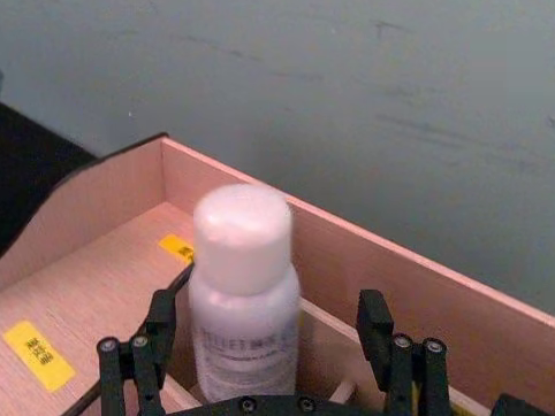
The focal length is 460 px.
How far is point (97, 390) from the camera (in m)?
0.195
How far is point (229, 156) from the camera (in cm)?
42.4
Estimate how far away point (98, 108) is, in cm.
54.1
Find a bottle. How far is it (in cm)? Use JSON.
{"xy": [244, 286], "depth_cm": 15.9}
